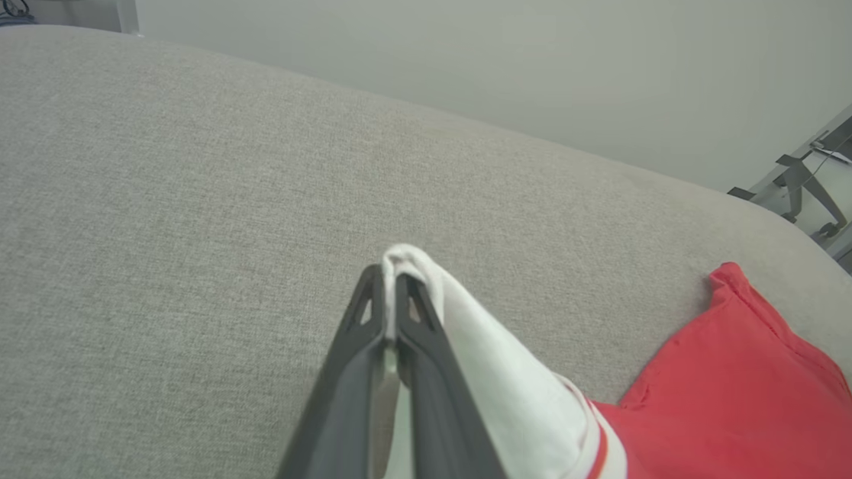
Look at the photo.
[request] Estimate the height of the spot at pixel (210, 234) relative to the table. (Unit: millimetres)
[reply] approximately 0 millimeters
